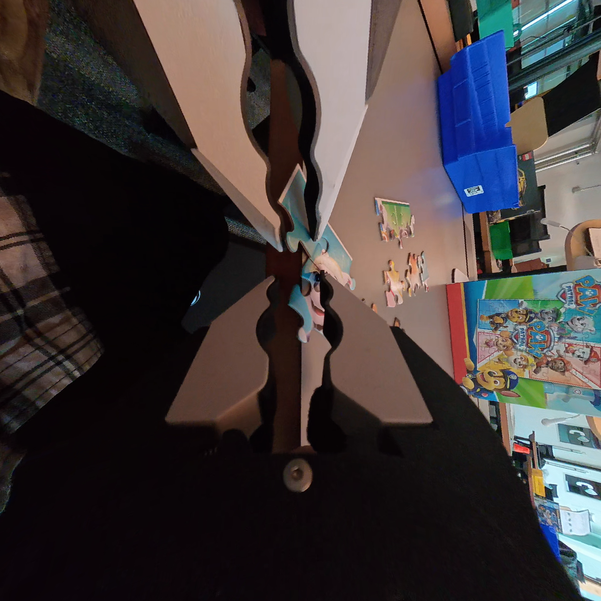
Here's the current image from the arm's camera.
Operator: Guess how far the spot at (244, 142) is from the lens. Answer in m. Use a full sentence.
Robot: The distance from the camera to the spot at (244, 142) is 0.091 meters.
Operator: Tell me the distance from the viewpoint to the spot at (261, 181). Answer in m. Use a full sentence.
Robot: In camera coordinates, the spot at (261, 181) has a depth of 0.102 meters.
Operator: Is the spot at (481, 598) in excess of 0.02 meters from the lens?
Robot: Yes.
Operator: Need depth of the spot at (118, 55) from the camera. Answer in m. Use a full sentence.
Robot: The depth at the spot at (118, 55) is 0.068 meters.
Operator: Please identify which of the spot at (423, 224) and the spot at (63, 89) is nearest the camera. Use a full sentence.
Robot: Of the spot at (63, 89) and the spot at (423, 224), the one nearer the lens is the spot at (423, 224).
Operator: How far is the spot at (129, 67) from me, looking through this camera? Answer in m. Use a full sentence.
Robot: The depth at the spot at (129, 67) is 0.070 meters.
